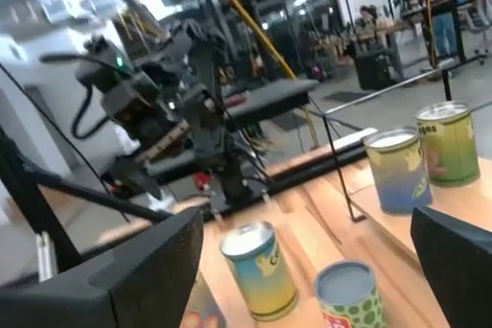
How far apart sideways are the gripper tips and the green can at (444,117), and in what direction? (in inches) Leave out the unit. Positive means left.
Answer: -7.6
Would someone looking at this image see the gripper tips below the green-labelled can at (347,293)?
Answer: no
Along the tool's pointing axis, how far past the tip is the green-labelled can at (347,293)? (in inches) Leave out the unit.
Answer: 6.7
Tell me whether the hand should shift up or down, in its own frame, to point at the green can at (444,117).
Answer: down
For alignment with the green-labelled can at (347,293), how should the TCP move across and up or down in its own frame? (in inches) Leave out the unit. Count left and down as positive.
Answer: -2.2, +7.2
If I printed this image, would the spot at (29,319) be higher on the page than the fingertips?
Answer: no
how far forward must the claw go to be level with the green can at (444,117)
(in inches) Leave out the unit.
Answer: 12.5
